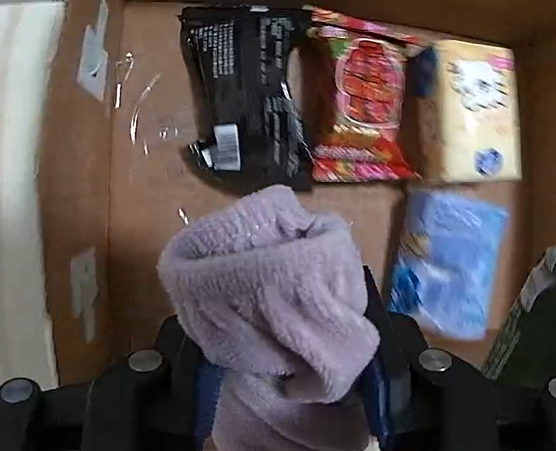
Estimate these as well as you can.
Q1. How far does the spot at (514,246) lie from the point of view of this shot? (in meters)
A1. 0.318

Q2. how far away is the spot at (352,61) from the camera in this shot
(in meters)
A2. 0.246

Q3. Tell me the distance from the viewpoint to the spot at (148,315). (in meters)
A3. 0.270

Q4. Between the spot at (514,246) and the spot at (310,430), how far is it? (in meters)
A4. 0.292

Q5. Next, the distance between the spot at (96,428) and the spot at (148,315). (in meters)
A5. 0.219

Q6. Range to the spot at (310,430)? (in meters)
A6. 0.092

